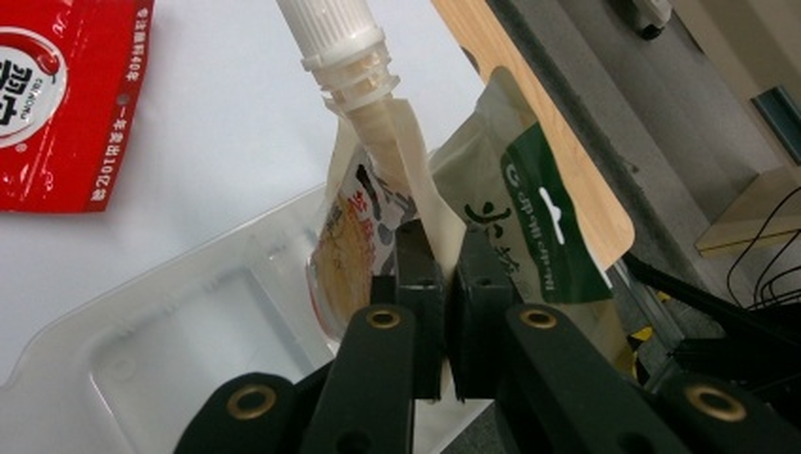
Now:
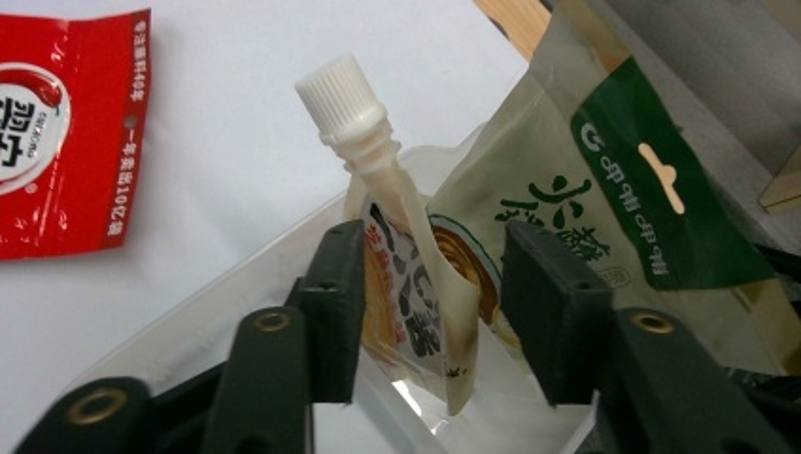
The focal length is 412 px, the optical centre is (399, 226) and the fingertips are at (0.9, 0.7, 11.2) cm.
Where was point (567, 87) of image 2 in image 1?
[499, 133]
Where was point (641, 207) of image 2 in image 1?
[541, 235]
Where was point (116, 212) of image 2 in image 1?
[100, 180]
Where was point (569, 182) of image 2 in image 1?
[495, 208]
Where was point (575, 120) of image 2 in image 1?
[503, 159]
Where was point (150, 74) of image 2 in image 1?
[146, 58]
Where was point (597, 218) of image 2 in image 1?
[513, 240]
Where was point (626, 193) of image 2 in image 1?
[533, 223]
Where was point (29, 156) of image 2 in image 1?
[23, 118]
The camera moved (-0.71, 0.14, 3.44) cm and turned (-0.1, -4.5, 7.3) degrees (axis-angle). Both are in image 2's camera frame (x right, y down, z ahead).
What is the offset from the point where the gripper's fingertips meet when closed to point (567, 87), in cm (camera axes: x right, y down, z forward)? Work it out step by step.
Match in image 1: (499, 133)
Lens distortion: small
Corrected for the turn = (499, 133) rotated by (0.1, 4.5, -7.3) degrees = (521, 116)
Parallax in x = 521 - 567 = -46 px
Pixels from centre = 521 - 399 = 122 px
Depth = (focal length * move right - pixels from centre * move ahead) / parallax = (412 * (-0.71) - 122 * 3.44) / (-46) = (-292.52 - 419.68) / (-46) = -712.2 / (-46) = 15.5 cm
Right of the camera = (x - centre x) * depth / focal length = (567 - 399) * 15.5 / 412 = 6.3 cm
Down from the camera = (y - centre y) * depth / focal length = (87 - 226) * 15.5 / 412 = -5.2 cm
Offset = (right, down, depth) - fingertips = (6.3, -5.2, 15.5) - (0.9, 0.7, 11.2) = (5.4, -5.9, 4.3) cm
Would the fingertips close on that exact spot? no
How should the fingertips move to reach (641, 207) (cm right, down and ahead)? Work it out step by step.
Match in image 1: (541, 235)
Lens distortion: small
Corrected for the turn = (541, 235) rotated by (0.1, 4.5, -7.3) degrees = (578, 214)
Parallax in x = 578 - 641 = -63 px
Pixels from centre = 578 - 399 = 179 px
Depth = (focal length * move right - pixels from centre * move ahead) / parallax = (412 * (-0.71) - 179 * 3.44) / (-63) = (-292.52 - 615.76) / (-63) = -908.28 / (-63) = 14.4 cm
Right of the camera = (x - centre x) * depth / focal length = (641 - 399) * 14.4 / 412 = 8.5 cm
Down from the camera = (y - centre y) * depth / focal length = (207 - 226) * 14.4 / 412 = -0.7 cm
Offset = (right, down, depth) - fingertips = (8.5, -0.7, 14.4) - (0.9, 0.7, 11.2) = (7.6, -1.4, 3.2) cm
Would the fingertips close on that exact spot? no
